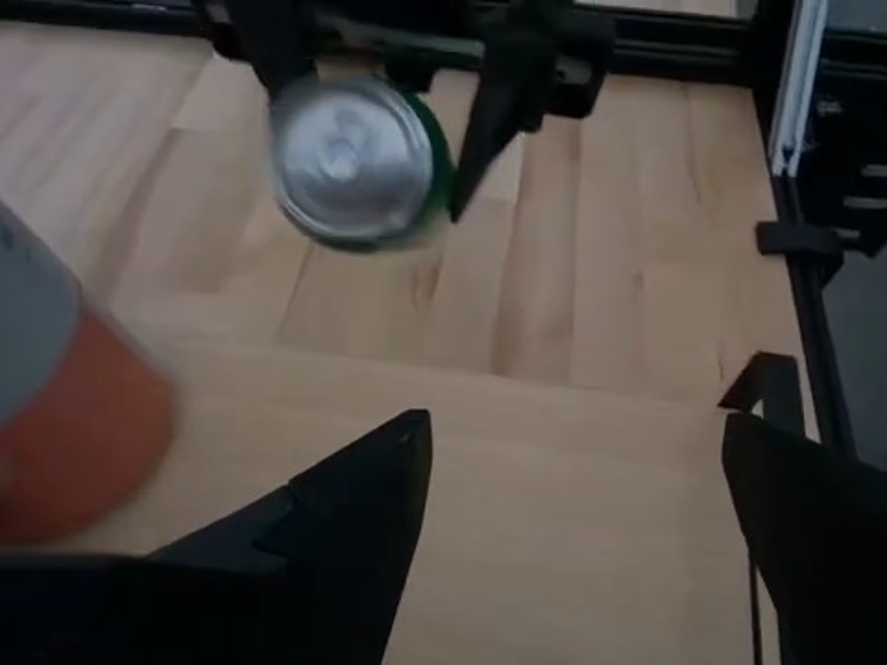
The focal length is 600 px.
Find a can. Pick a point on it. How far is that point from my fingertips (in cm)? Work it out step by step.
Where the fingertips would meet: pixel (584, 442), depth ≈ 11.0 cm
Can: pixel (363, 167), depth ≈ 20.5 cm
Forward = object depth - fingertip depth = 20.5 - 11.0 = 9.5 cm
Right of the fingertips ≈ -6.7 cm
Down from the fingertips ≈ -7.8 cm
Straight-line distance = sqrt(forward^2 + right^2 + down^2) = sqrt(9.5^2 + (-6.7)^2 + (-7.8)^2) = 14.0 cm
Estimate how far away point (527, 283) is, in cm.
40.0
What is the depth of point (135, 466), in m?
0.169
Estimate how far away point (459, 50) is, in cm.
26.5
